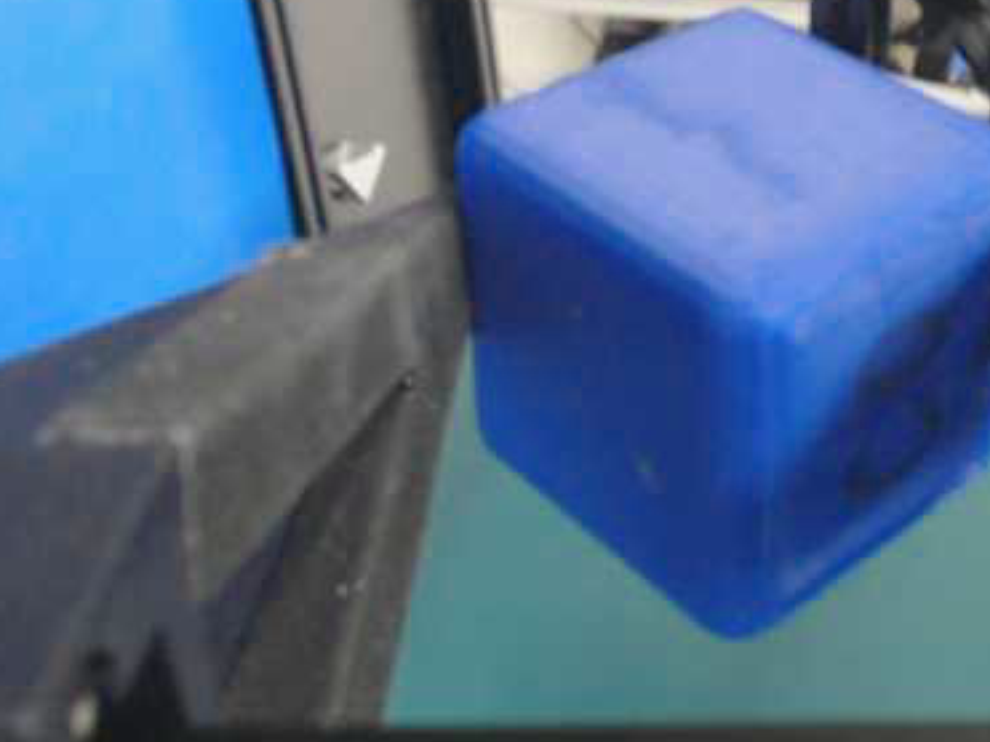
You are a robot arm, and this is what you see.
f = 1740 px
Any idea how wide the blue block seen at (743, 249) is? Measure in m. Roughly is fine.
My estimate is 0.05 metres.

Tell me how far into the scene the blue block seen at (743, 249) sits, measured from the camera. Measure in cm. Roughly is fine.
I'd say 13 centimetres.

